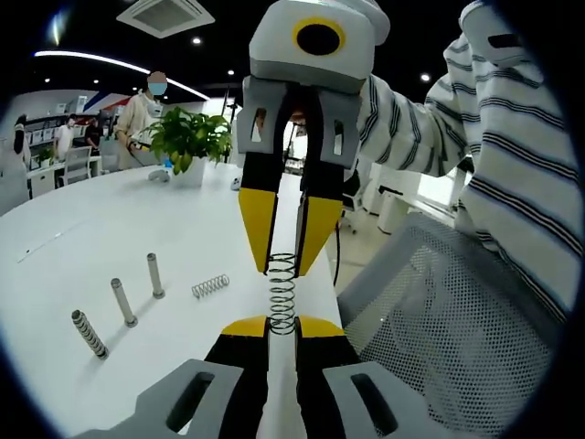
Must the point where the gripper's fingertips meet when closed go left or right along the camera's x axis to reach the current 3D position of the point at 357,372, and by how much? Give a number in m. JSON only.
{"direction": "right", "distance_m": 0.020}

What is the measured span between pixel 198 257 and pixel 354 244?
2613mm

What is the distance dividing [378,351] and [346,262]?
2.056 m

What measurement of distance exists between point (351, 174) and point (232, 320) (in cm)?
19.0

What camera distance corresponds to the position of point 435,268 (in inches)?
6.75

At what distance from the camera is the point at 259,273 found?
0.957 ft

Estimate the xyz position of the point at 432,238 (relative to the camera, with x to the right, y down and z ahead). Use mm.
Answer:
(174, 13, 184)

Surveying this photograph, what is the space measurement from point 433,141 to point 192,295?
0.396 metres

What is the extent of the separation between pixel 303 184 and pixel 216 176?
1.070m

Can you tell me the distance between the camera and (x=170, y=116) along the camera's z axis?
0.564 m

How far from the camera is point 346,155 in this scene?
4.33 inches

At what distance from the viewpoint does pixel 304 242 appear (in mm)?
105

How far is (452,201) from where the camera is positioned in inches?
106.81

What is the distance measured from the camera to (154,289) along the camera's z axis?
184mm

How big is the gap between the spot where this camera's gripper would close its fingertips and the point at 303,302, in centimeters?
14.2

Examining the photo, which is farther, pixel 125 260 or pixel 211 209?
pixel 211 209

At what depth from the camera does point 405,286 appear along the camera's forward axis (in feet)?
0.660

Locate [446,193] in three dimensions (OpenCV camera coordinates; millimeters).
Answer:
(3228, -695, 2900)

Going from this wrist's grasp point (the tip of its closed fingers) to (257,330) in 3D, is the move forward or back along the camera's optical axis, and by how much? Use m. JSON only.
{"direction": "back", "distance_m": 0.030}

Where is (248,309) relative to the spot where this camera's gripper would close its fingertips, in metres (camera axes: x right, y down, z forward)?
(-0.051, 0.041, 0.101)

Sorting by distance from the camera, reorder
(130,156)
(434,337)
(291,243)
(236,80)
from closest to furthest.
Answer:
(434,337)
(291,243)
(130,156)
(236,80)

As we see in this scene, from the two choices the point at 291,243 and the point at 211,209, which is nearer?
the point at 291,243

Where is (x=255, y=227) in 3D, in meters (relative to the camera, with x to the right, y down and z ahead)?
(-0.017, 0.000, 0.102)

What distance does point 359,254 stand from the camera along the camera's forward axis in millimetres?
2374

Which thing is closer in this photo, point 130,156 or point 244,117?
point 244,117

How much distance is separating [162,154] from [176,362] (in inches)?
31.69

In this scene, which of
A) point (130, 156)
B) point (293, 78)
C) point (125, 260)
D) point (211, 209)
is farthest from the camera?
point (130, 156)
